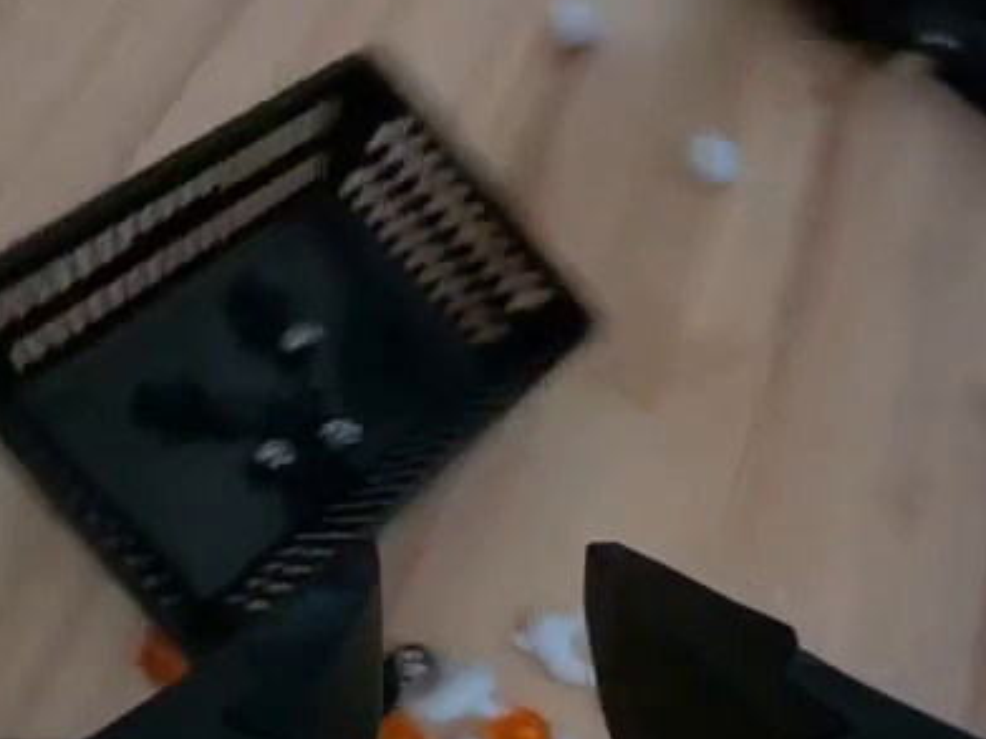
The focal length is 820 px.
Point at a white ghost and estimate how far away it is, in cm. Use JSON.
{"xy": [556, 634], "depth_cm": 27.7}
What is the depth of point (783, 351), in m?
0.351
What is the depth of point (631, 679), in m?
0.092
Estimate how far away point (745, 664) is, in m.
0.071
